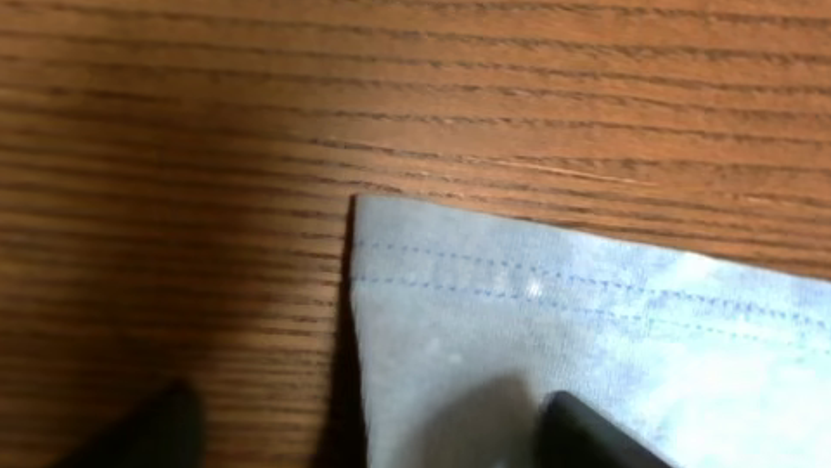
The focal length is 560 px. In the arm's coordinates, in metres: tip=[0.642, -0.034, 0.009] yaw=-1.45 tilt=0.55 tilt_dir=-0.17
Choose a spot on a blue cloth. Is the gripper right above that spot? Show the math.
Blue cloth: at (750, 366)
Going straight down, the gripper lands at: (362, 401)
Offset right in the image ≈ 0.080 m
Offset up in the image ≈ 0.004 m
Image right, in the arm's axes = (cos(yaw), sin(yaw)) = (cos(-1.45), sin(-1.45)) = (0.121, -0.993)
Image up, in the arm's axes = (-sin(yaw), cos(yaw)) = (0.993, 0.121)
Move = offset right × image right + offset up × image up = 0.080 × (0.121, -0.993) + 0.004 × (0.993, 0.121) = (0.014, -0.079) m
New position = tip + move = (0.642, -0.034) + (0.014, -0.079) = (0.656, -0.113) m
Length of the move = √(0.014² + (-0.079)²) = 0.080 m
Lined up (within 0.02 m)? 0.080 ≥ 0.02, so no
